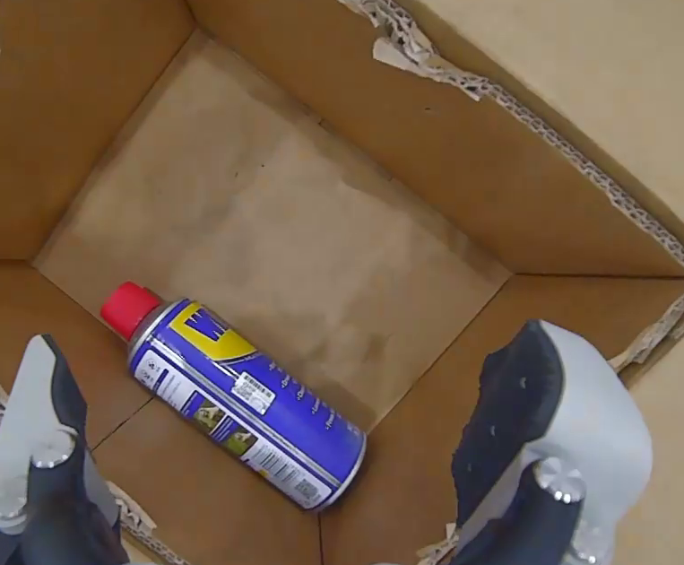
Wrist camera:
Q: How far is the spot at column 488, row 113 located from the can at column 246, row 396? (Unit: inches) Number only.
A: 7.7
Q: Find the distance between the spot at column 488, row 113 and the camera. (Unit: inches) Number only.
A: 7.0
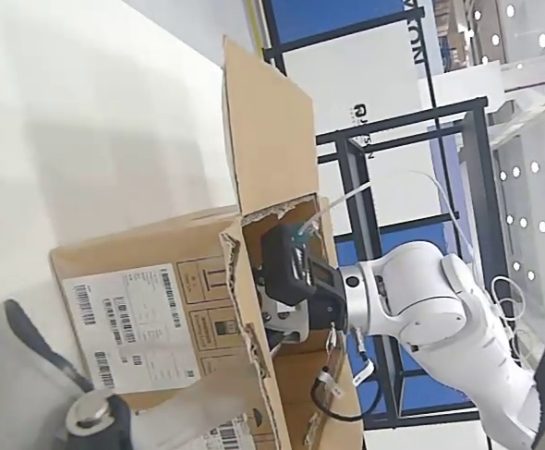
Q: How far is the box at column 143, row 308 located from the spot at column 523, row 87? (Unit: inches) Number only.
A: 211.3
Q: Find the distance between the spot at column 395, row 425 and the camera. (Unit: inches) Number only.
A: 43.7
